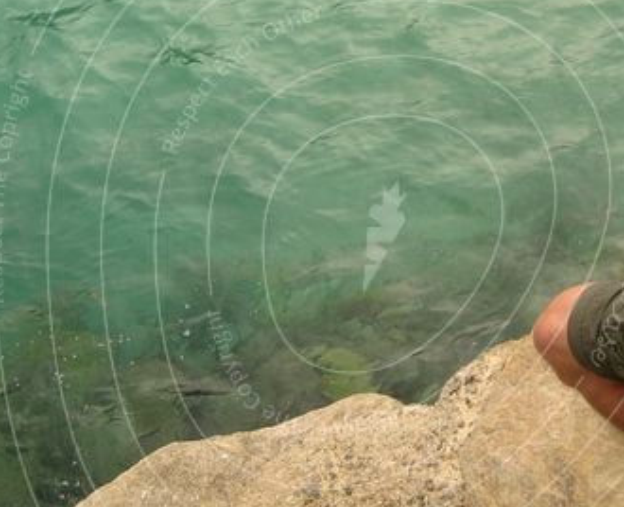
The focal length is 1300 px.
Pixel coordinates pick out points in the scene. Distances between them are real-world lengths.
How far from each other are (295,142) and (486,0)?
4.31 ft

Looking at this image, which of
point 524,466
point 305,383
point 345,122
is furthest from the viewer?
point 345,122

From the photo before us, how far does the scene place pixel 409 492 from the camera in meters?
3.68

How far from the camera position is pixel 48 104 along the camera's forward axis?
22.8 feet

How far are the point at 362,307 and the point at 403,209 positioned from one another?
0.62 meters

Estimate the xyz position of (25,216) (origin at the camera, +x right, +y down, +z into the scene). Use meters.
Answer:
(-1.42, -0.18, 6.56)

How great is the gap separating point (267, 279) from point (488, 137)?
4.32 feet

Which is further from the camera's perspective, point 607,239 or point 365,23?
point 365,23

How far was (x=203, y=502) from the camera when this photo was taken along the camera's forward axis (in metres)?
4.29

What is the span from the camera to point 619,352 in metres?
3.16

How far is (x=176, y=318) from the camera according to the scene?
19.7 feet

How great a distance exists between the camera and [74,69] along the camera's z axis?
7093 mm

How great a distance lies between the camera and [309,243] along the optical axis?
611 cm

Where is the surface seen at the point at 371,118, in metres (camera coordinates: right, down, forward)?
(0.30, -0.68, 6.54)

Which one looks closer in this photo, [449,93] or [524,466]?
[524,466]

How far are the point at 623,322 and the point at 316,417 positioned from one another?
1718 mm

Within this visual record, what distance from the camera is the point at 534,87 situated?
650cm

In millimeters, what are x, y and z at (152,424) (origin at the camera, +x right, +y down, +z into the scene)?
(-679, 731, 5574)

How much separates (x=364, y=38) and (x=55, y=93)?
166 centimetres

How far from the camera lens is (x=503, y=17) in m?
6.79

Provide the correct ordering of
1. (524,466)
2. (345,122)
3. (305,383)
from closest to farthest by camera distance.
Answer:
(524,466), (305,383), (345,122)

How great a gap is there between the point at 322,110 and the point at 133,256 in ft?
4.01
